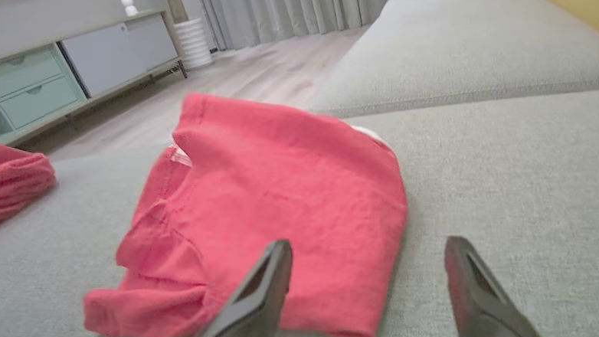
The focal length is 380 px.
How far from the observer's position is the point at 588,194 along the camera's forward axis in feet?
0.679

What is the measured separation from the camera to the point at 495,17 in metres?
0.826

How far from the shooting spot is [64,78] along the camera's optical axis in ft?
7.574

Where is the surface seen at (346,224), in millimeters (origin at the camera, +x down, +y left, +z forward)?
(29, -25, 196)

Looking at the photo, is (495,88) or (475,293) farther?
(495,88)

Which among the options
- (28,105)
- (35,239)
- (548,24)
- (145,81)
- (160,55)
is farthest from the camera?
(145,81)

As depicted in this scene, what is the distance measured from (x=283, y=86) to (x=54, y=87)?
1.195m

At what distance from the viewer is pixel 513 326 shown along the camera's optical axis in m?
0.068

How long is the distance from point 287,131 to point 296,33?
151.18 inches

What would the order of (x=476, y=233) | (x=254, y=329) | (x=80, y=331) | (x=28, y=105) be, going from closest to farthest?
(x=254, y=329) → (x=476, y=233) → (x=80, y=331) → (x=28, y=105)

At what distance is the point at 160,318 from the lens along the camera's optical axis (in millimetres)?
203

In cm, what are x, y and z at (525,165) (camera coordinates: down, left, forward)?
(-0.4, -16.1, 25.1)

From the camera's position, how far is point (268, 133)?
255 mm

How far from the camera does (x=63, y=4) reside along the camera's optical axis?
2.800m

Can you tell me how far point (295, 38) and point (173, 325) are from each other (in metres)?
3.832

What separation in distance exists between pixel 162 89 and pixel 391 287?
312.8cm

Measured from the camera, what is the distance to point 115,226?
1.110 ft

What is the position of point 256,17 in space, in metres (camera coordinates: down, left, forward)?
(-1.426, 0.383, 3.938)

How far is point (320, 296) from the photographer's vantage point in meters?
0.165

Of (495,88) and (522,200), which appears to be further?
(495,88)

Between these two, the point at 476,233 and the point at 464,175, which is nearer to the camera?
the point at 476,233

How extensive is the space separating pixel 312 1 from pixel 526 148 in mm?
3713

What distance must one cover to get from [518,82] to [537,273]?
1.527 ft
